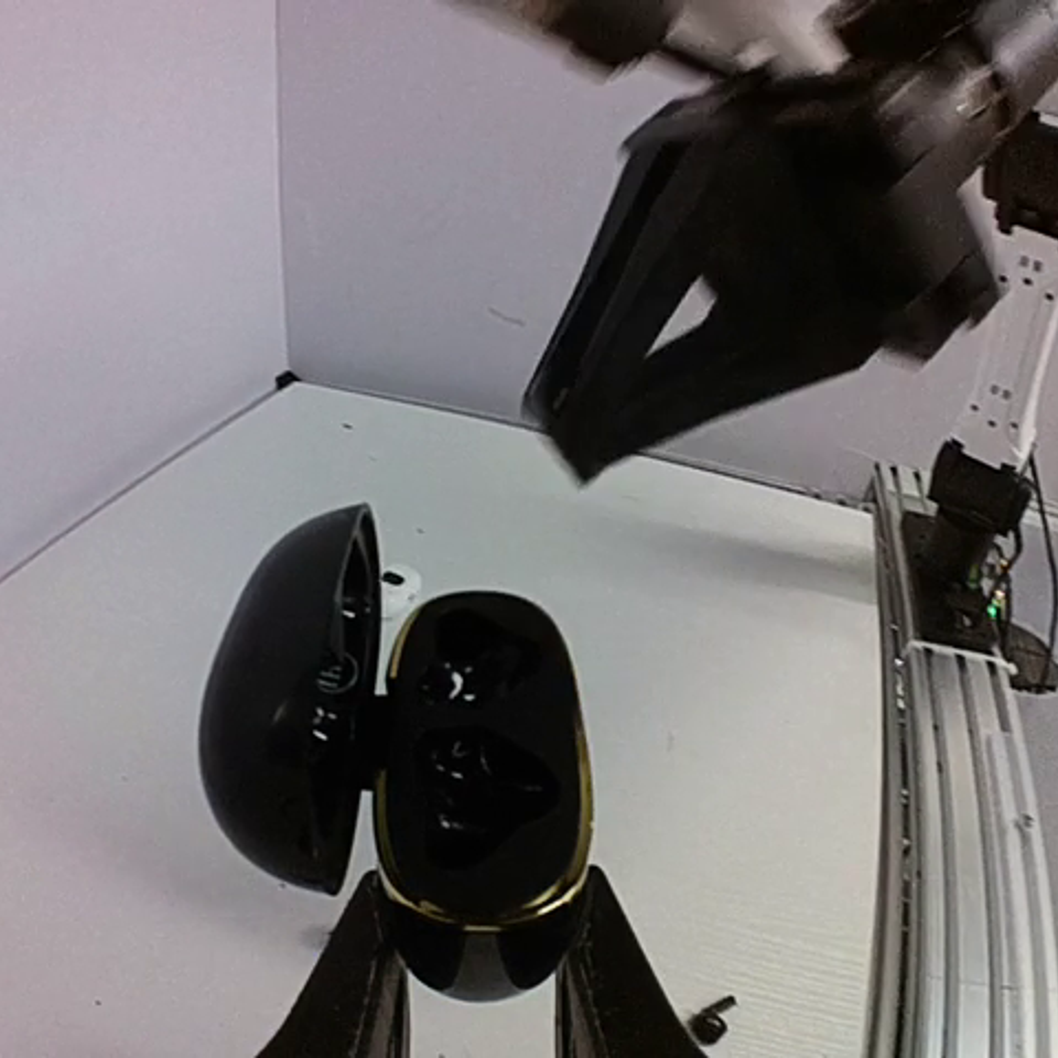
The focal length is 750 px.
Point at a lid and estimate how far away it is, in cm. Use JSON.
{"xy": [289, 693], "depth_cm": 7.8}
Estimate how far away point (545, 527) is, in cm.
67.0
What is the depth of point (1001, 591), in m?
0.551
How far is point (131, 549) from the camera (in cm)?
61.4
